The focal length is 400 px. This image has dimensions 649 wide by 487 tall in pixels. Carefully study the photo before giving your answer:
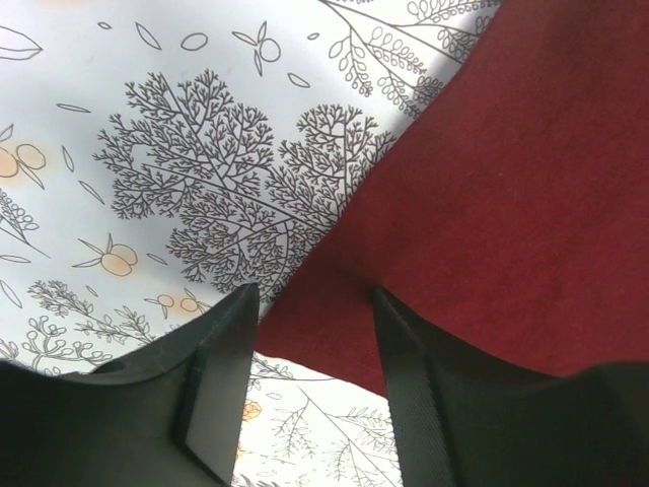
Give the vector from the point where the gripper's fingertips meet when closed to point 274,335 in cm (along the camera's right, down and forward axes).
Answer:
(-1.6, 1.8, 1.1)

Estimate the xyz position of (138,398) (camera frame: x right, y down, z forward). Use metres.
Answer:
(-0.024, 0.020, 0.053)

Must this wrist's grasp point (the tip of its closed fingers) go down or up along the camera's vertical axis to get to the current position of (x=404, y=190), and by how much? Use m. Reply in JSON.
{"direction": "up", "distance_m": 0.036}

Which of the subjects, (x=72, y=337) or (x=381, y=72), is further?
(x=72, y=337)

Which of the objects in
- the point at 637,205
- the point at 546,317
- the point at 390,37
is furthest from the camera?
the point at 546,317

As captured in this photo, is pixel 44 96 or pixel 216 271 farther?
pixel 216 271

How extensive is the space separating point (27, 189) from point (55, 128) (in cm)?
2.6

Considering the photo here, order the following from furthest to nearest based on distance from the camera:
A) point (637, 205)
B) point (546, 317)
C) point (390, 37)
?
1. point (546, 317)
2. point (637, 205)
3. point (390, 37)

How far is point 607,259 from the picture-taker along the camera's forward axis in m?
0.14

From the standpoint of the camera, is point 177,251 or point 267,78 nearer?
point 267,78

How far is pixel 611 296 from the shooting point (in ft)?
0.48

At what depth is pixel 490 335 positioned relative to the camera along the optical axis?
159mm

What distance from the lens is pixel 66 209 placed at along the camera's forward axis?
13.2 cm

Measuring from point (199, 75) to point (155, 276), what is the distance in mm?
75

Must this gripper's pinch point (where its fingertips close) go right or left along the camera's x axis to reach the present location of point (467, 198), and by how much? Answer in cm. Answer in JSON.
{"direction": "right", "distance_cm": 5.0}

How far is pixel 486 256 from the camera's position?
0.14 metres

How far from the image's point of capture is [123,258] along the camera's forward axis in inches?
5.62

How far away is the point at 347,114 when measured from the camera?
4.53 inches

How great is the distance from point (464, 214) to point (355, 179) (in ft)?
0.12

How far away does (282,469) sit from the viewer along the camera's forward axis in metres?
0.22

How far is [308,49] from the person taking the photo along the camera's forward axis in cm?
10.6

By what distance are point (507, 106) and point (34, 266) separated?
0.551 feet

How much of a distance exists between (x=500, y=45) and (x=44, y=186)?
0.14 metres

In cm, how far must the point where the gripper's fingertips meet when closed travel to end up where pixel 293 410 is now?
7.3

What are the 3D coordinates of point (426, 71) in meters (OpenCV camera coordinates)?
(0.030, -0.048, 0.109)

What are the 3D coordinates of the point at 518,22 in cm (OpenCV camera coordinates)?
(5.1, -5.7, 10.0)

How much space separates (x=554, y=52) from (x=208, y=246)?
11.8 cm
